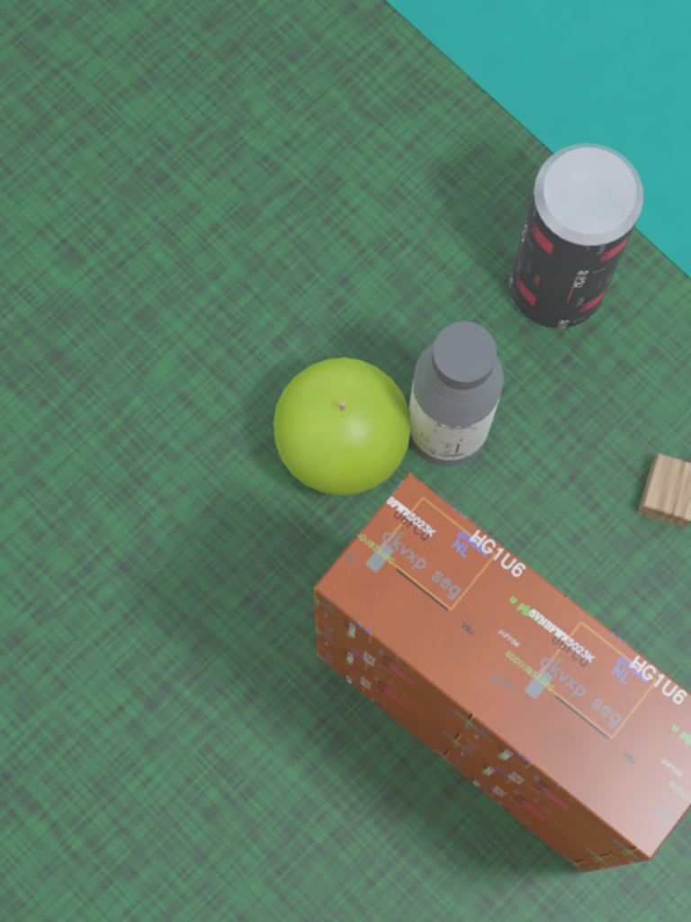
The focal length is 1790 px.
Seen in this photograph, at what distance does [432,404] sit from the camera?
2.866 ft

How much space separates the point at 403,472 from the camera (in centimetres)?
96.6

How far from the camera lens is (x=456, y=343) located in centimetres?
84.3

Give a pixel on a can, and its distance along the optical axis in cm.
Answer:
(574, 234), 85.9 cm

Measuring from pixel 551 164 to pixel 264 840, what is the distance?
0.370 metres

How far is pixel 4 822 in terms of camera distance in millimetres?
918

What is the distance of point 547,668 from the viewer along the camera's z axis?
739 mm

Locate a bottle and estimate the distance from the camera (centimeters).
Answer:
(454,394), 85.9 centimeters

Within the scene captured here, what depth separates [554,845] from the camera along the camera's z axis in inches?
35.39

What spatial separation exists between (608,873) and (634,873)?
0.013 m

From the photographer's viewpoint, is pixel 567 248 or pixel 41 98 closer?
pixel 567 248

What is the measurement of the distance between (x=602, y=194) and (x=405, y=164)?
0.177m

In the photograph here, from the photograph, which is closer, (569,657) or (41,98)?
(569,657)

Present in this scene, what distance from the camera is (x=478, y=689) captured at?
0.736 meters

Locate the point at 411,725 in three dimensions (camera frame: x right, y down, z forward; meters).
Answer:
(0.033, 0.133, 0.902)

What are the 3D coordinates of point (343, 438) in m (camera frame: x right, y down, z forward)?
(-0.001, -0.012, 0.903)

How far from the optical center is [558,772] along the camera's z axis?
72.8cm

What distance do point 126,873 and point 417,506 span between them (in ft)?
0.936

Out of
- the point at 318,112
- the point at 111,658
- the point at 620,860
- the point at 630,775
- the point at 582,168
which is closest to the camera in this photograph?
the point at 630,775
